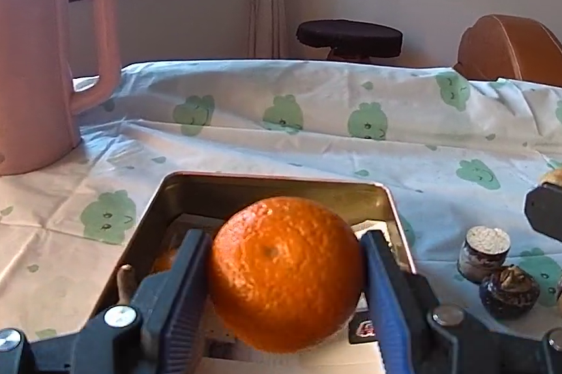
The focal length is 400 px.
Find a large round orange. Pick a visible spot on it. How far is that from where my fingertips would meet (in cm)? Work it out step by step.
Where the fingertips would meet: at (284, 243), depth: about 13.1 cm
Large round orange: at (287, 273), depth: about 9.6 cm
Ahead = object depth - fingertip depth = 9.6 - 13.1 = -3.5 cm
Right of the fingertips: about 0.1 cm
Down from the fingertips: about -0.1 cm
Distance = sqrt(ahead^2 + right^2 + down^2) = sqrt((-3.5)^2 + 0.1^2 + (-0.1)^2) = 3.5 cm
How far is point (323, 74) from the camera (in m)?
0.455
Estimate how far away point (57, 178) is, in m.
0.322
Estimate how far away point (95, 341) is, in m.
0.065
